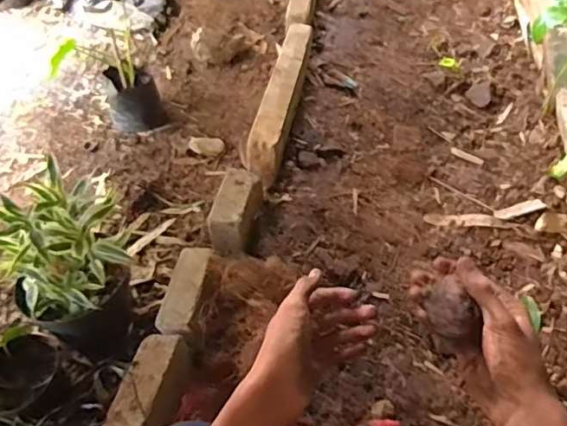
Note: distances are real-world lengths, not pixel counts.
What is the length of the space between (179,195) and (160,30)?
774 mm

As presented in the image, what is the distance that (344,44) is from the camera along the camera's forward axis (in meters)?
1.828

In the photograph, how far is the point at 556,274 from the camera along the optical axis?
116.0 cm

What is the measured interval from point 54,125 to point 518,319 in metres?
1.474

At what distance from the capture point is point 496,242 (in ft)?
4.113

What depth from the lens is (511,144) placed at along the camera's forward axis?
4.825ft

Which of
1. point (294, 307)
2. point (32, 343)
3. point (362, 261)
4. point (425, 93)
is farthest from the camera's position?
point (425, 93)

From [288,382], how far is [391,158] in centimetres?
106.2

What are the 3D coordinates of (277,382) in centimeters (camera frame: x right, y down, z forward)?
(-0.4, 13.8, 48.4)

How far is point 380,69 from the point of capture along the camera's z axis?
1.720 metres

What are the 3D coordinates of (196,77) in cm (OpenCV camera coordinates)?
(-27.7, -44.1, 177.7)

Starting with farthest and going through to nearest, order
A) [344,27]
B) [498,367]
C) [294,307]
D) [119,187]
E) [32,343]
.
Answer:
[344,27] → [119,187] → [32,343] → [294,307] → [498,367]

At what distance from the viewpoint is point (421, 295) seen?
19.51 inches

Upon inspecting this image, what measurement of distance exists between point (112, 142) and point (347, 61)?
0.763m

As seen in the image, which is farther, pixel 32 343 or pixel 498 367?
pixel 32 343

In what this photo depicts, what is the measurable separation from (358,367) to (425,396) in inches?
5.24

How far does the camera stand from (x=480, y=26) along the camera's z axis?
5.866 feet

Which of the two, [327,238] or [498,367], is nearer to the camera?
[498,367]

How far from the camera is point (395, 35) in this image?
1.826m

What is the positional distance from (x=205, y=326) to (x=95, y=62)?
1.127 m

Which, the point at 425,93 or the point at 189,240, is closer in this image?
the point at 189,240

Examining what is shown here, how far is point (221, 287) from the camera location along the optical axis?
3.641ft

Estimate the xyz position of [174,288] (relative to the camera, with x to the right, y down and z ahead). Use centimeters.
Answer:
(-21.0, 14.2, 112.1)
